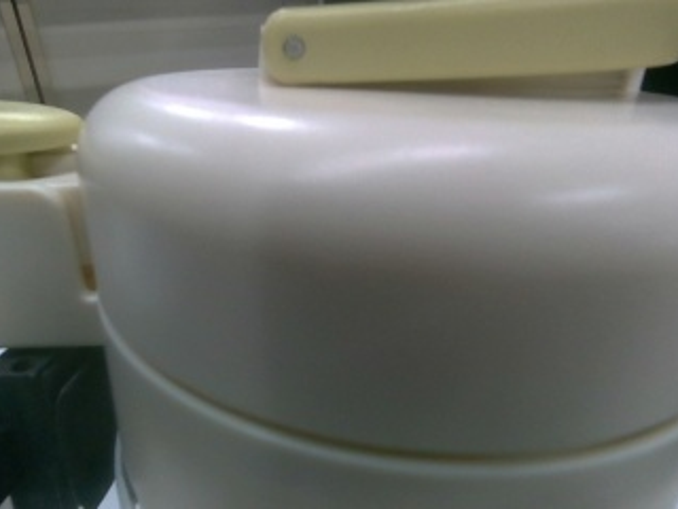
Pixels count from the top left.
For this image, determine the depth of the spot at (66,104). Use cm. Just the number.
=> 119.2
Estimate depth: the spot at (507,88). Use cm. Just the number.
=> 5.7
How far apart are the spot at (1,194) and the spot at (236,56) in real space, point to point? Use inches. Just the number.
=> 59.8
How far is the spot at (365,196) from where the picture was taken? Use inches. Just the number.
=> 1.6
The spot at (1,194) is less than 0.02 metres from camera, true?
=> no
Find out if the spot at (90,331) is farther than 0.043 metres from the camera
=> yes
